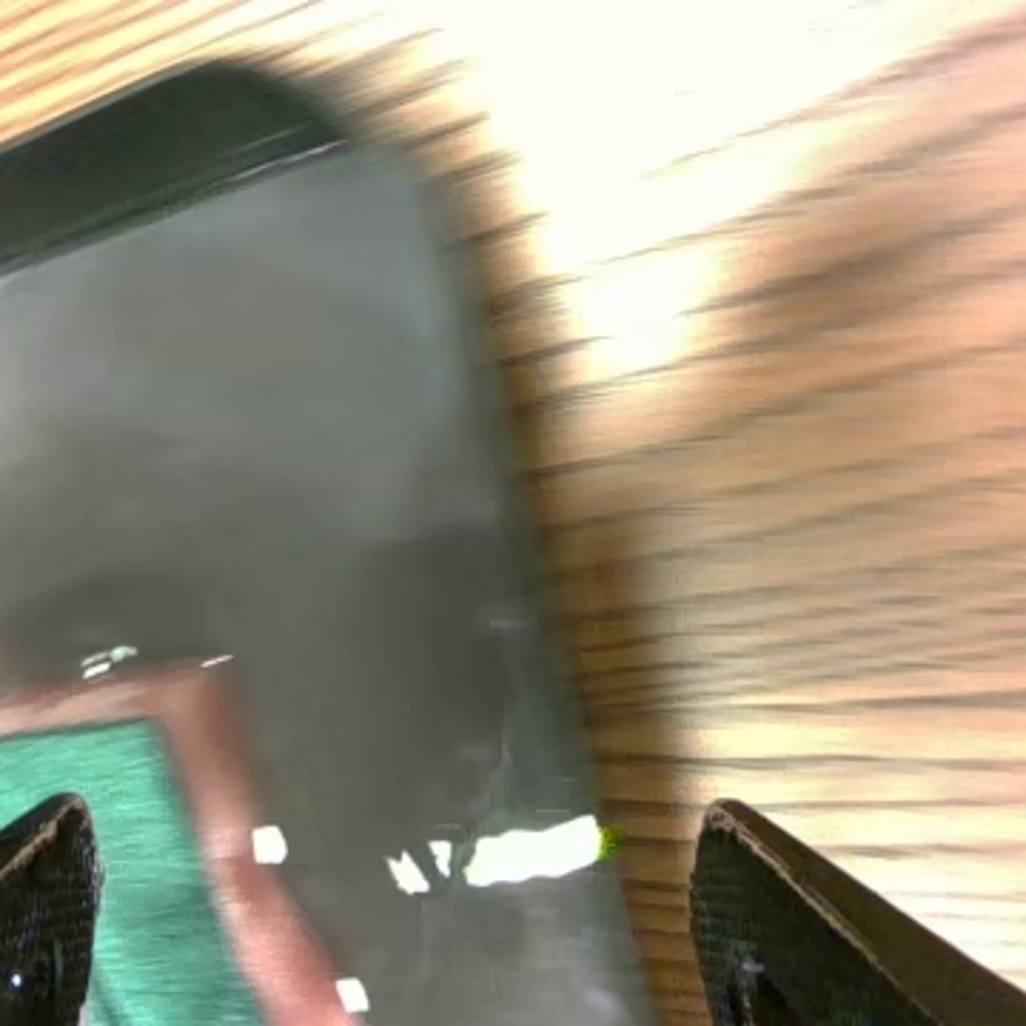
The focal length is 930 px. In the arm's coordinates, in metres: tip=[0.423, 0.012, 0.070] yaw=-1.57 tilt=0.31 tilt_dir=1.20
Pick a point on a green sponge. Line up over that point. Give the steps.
Green sponge: at (166, 981)
Going straight down, the gripper lands at: (511, 583)
Gap right in the picture ≈ -0.062 m
Gap up in the picture ≈ -0.085 m
Picture right, in the arm's axes = (cos(yaw), sin(yaw)) = (cos(-1.57), sin(-1.57)) = (0.001, -1.000)
Picture up, in the arm's axes = (-sin(yaw), cos(yaw)) = (1.000, 0.001)
Move = gap right × picture right + gap up × picture up = -0.062 × (0.001, -1.000) + (-0.085) × (1.000, 0.001) = (-0.085, 0.062) m
New position = tip + move = (0.423, 0.012) + (-0.085, 0.062) = (0.338, 0.074) m
Length of the move = √((-0.085)² + 0.062²) = 0.105 m
Lined up before the move (within 0.02 m)? 0.105 ≥ 0.02, so no
